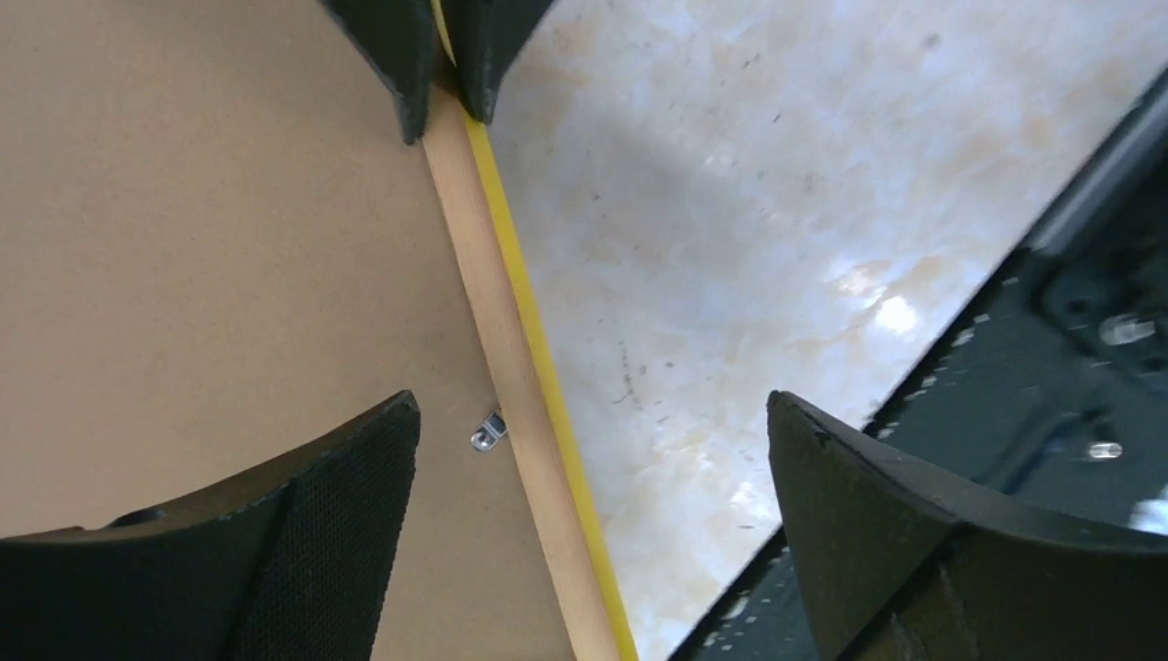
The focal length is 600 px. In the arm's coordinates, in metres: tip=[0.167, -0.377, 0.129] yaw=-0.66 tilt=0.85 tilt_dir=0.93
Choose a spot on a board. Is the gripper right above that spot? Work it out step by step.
Board: pixel (233, 295)
Where the gripper would land: (599, 368)
Gap right in the picture ≈ -0.143 m
Gap up in the picture ≈ 0.031 m
Picture right, in the arm's axes = (cos(yaw), sin(yaw)) = (cos(-0.66), sin(-0.66)) = (0.790, -0.613)
Picture up, in the arm's axes = (-sin(yaw), cos(yaw)) = (0.613, 0.790)
Move = gap right · picture right + gap up · picture up = -0.143 · (0.790, -0.613) + 0.031 · (0.613, 0.790) = (-0.094, 0.112) m
New position = tip + move = (0.167, -0.377) + (-0.094, 0.112) = (0.073, -0.265) m
Distance to move = √((-0.094)² + 0.112²) = 0.146 m
Lined up (within 0.02 m)? 0.146 ≥ 0.02, so no
